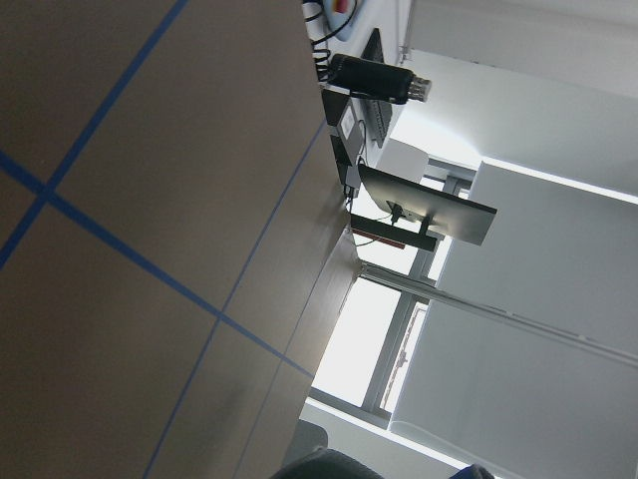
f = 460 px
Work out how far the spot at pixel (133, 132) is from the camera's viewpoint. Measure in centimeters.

44 centimeters or so.

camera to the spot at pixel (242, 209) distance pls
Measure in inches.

Close to 27 inches.

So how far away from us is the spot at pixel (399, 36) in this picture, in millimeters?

Around 1430 millimeters.

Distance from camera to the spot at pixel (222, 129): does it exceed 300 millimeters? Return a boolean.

True

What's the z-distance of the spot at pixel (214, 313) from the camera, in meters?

Roughly 0.71 meters.

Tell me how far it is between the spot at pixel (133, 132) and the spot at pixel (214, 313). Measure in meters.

Around 0.35 meters.

